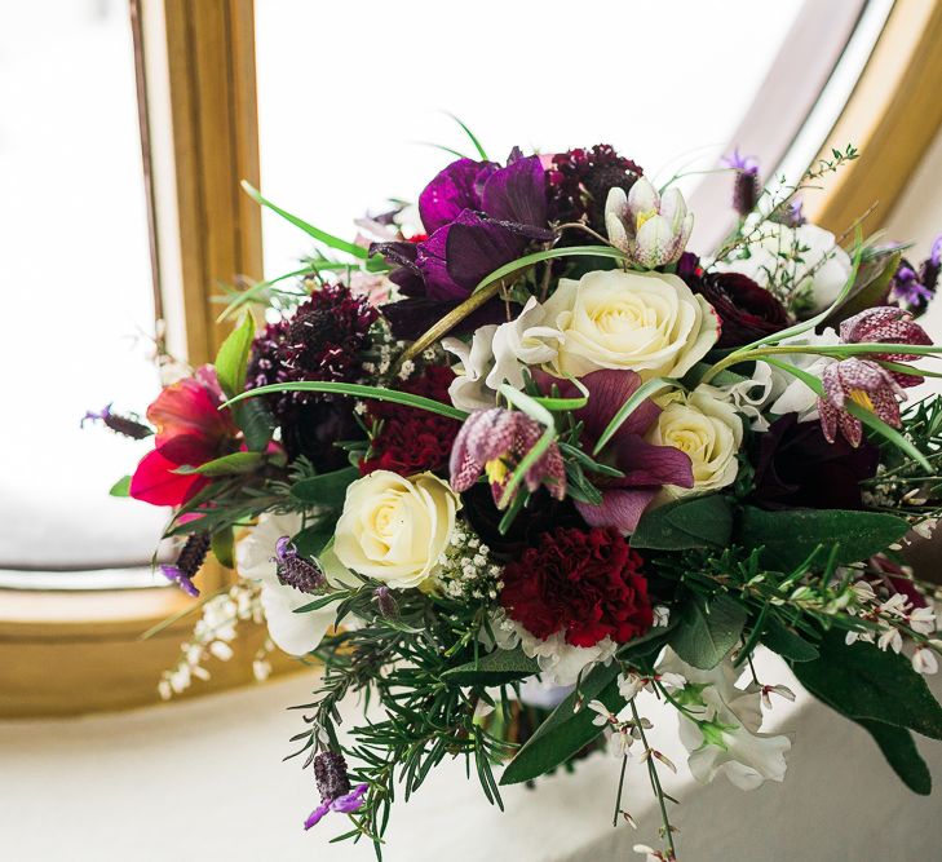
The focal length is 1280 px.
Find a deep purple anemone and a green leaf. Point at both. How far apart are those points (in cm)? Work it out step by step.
Deep purple anemone: pixel (465, 238), depth ~ 46.7 cm
Green leaf: pixel (355, 393), depth ~ 44.3 cm
Gap in the image plane ~ 6.9 cm
Depth gap = 46.7 - 44.3 = 2.4 cm
Straight-line distance = sqrt(gap in the image plane**2 + depth gap**2) = sqrt(6.9**2 + 2.4**2) = 7.3 cm
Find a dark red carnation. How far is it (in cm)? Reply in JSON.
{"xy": [579, 588], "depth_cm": 46.3}
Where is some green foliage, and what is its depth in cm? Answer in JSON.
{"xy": [817, 533], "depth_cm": 46.1}
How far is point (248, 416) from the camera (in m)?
0.532
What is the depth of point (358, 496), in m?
0.482
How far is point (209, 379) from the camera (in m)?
0.556
